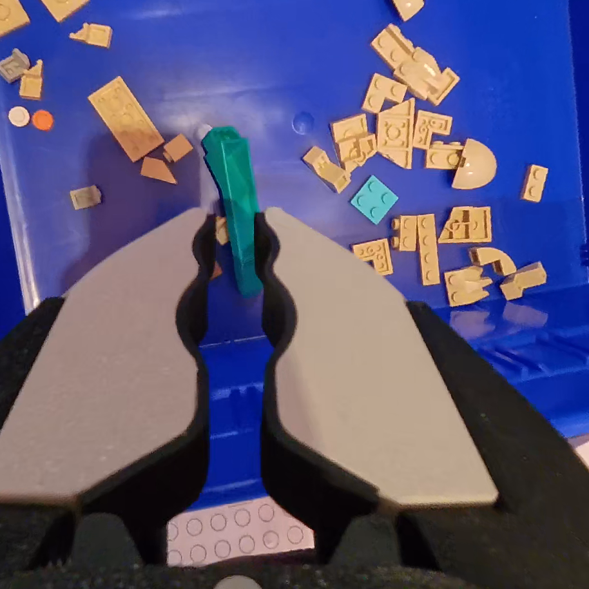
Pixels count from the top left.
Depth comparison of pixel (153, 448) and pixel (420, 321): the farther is pixel (420, 321).
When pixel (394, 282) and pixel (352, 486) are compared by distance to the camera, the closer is pixel (352, 486).
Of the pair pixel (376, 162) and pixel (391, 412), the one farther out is pixel (376, 162).
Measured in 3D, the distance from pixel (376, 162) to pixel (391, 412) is 0.176 m.
